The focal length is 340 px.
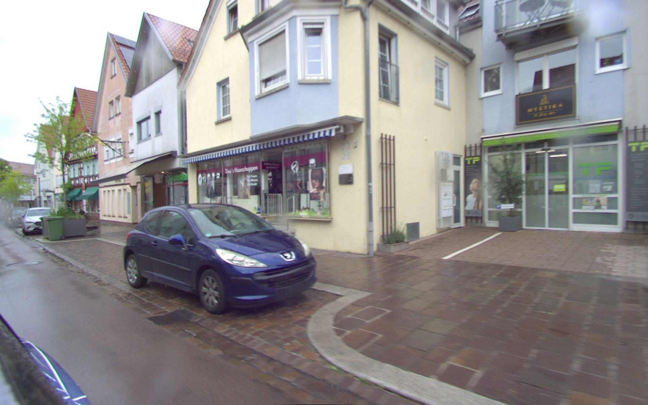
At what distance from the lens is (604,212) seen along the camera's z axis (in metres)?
9.88

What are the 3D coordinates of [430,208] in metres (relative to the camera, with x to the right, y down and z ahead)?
(3.50, 0.20, 10.54)

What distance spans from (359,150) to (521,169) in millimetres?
6669

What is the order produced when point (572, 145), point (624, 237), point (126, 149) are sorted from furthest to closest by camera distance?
point (126, 149) > point (572, 145) > point (624, 237)

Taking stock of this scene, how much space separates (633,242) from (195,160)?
45.0 ft

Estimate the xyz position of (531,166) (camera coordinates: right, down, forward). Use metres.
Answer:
(7.10, -1.13, 11.29)

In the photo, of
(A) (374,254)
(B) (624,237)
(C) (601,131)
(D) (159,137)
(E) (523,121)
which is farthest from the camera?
(D) (159,137)

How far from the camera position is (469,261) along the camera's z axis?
7.07 metres

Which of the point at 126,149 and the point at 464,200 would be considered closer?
the point at 464,200

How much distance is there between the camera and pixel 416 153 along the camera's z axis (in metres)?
9.93

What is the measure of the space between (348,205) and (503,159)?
600cm

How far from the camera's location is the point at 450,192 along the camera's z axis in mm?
11119

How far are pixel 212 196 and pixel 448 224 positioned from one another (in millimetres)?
8753

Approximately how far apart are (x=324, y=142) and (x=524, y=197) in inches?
281

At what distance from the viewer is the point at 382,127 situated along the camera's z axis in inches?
343

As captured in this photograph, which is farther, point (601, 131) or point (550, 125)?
point (550, 125)

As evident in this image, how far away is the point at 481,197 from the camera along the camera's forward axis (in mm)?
11991

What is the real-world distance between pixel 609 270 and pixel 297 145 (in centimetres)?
737

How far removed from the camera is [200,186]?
46.1 feet

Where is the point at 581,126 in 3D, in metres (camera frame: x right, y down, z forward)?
(7.69, -2.13, 9.87)

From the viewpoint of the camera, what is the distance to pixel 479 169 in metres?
12.0

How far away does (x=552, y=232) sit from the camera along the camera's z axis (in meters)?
10.3

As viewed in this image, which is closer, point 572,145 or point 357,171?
point 357,171
